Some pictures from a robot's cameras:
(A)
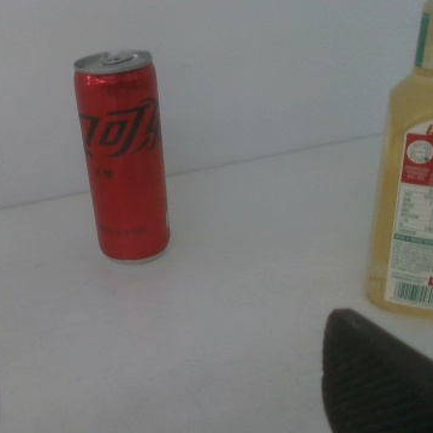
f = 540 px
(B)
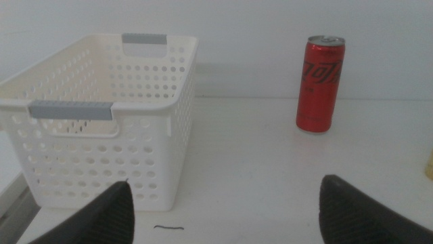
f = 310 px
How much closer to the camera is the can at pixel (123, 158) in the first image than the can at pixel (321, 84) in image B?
92 mm.
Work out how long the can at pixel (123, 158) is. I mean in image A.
About 149 mm.
